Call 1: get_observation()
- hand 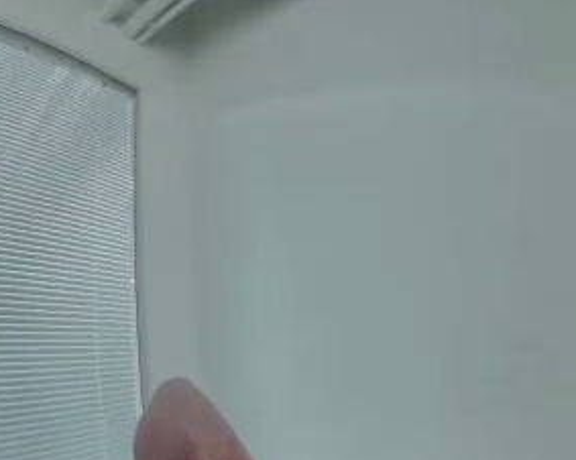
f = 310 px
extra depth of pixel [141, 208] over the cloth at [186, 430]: 1.115 meters
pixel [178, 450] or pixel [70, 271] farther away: pixel [70, 271]
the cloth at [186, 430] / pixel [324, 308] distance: 0.940 meters
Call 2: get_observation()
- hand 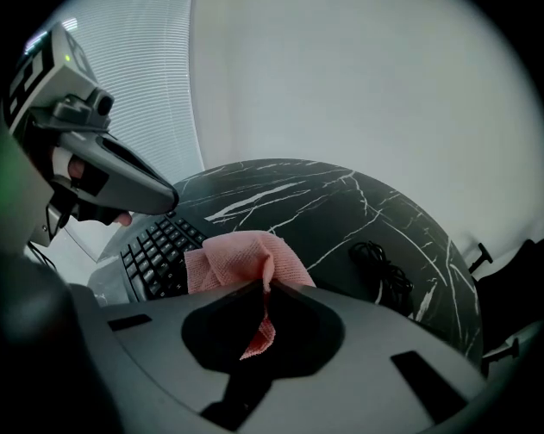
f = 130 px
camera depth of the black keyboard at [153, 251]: 0.131 meters
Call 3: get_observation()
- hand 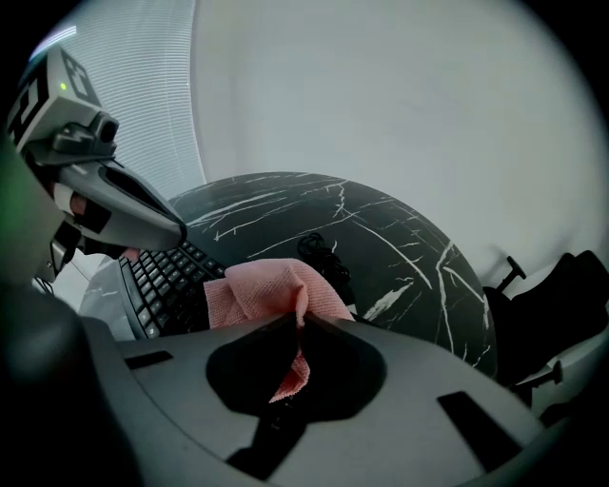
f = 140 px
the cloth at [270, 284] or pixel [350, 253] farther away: pixel [350, 253]
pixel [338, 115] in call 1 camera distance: 1.170 meters
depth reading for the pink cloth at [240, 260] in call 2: 0.118 meters
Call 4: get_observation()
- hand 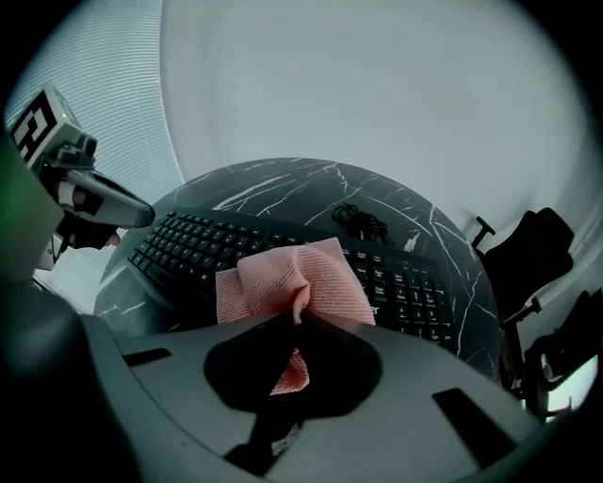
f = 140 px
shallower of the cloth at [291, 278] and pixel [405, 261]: the cloth at [291, 278]
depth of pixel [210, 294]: 0.129 meters
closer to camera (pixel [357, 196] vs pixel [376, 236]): pixel [376, 236]
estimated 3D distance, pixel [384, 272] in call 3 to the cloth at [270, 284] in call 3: 0.152 meters
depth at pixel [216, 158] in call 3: 0.917 meters
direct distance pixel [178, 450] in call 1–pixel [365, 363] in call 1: 0.904 meters
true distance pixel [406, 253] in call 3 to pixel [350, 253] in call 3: 0.102 meters
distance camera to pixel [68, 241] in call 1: 0.901 meters
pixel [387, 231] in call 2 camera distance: 0.197 meters
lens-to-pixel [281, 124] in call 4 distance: 0.684 meters
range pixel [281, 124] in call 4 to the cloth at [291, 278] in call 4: 0.906 meters
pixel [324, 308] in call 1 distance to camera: 1.002 meters
